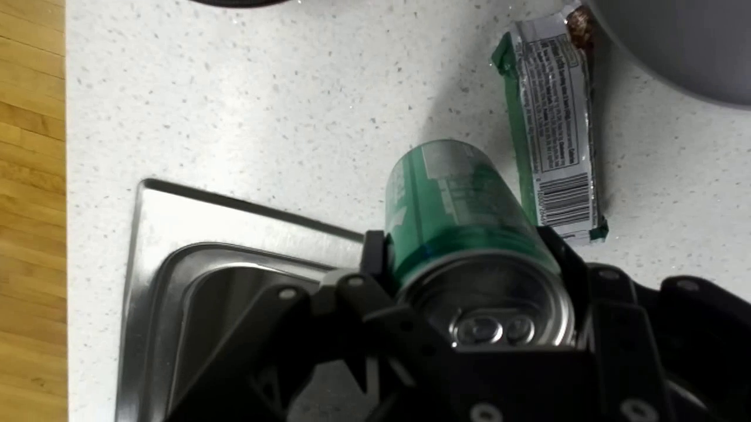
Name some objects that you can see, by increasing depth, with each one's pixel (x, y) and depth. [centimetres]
1. gray bowl: [701, 48], 21.4 cm
2. stainless steel sink: [197, 258], 29.0 cm

